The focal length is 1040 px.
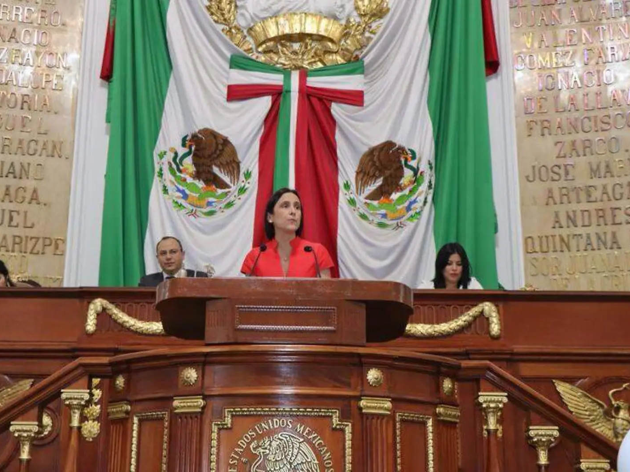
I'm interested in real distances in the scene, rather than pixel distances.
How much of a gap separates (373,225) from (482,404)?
14.2 ft

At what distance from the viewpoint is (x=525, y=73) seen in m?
9.23

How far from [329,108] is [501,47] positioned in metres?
1.64

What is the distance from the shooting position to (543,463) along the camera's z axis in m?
4.64

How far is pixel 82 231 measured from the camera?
348 inches

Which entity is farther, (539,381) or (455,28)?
(455,28)

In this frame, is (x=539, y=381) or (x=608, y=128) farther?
(x=608, y=128)

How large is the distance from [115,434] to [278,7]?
5632mm

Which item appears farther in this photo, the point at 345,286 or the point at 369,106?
the point at 369,106

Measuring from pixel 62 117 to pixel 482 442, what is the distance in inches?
205

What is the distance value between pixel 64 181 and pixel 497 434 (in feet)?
17.7

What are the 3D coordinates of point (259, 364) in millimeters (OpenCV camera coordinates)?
(-215, 503, 4074)

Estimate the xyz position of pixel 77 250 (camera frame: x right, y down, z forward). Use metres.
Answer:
(-2.01, 0.12, 8.79)

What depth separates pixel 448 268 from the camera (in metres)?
7.19

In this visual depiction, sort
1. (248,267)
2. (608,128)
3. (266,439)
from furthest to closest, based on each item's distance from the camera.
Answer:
(608,128) → (248,267) → (266,439)

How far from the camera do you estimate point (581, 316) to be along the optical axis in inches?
256

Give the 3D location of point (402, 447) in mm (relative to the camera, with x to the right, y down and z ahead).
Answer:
(349, 849, 4183)

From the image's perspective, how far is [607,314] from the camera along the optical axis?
652cm

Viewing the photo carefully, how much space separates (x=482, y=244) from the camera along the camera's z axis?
8.63m

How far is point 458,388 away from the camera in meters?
5.04

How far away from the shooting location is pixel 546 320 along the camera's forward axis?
6454 millimetres

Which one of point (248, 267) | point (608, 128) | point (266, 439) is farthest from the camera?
point (608, 128)

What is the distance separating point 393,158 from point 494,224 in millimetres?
1068
